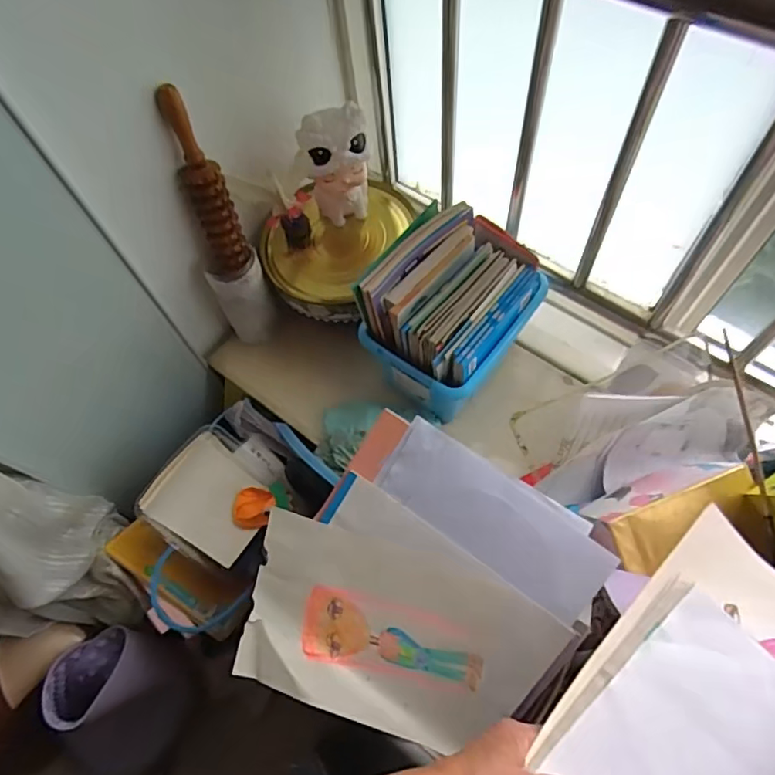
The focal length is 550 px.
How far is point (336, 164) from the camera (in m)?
0.793
